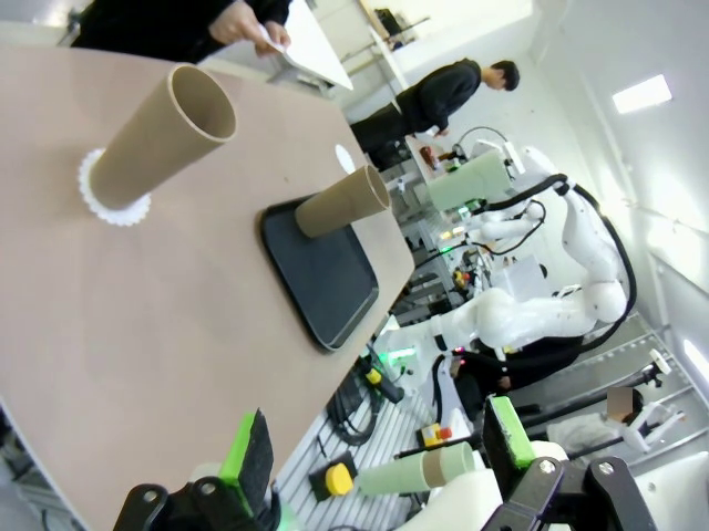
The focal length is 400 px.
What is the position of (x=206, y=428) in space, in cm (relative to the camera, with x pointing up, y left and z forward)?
(-16.5, 15.5, 38.7)

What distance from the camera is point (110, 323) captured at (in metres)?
0.33

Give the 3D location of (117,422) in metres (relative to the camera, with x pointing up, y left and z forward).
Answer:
(-0.133, 0.209, 0.301)

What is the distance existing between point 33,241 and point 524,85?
5856 millimetres

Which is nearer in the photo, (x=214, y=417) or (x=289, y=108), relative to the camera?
(x=214, y=417)

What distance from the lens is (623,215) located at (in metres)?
4.08

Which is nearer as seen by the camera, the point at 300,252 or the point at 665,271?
the point at 300,252

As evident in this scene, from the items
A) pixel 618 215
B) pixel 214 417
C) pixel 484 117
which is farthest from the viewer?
pixel 484 117

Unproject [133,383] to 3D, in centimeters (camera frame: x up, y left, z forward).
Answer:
(-10.4, 20.6, 33.2)

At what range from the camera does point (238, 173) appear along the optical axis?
0.62 metres

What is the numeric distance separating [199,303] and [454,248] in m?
2.23

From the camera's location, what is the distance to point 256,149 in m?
0.69

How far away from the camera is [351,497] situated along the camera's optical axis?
783 millimetres

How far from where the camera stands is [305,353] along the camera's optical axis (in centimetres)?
59.7

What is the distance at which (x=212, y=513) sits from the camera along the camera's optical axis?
85 mm

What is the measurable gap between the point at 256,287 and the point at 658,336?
15.293ft

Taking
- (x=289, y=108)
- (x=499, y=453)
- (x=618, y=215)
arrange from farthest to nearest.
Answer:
1. (x=618, y=215)
2. (x=289, y=108)
3. (x=499, y=453)

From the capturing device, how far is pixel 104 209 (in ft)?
1.20

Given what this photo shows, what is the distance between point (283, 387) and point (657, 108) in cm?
354.0

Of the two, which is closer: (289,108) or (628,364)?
(289,108)

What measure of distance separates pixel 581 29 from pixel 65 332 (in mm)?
4332

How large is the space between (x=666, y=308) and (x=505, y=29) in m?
3.57

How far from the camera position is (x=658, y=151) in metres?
2.71
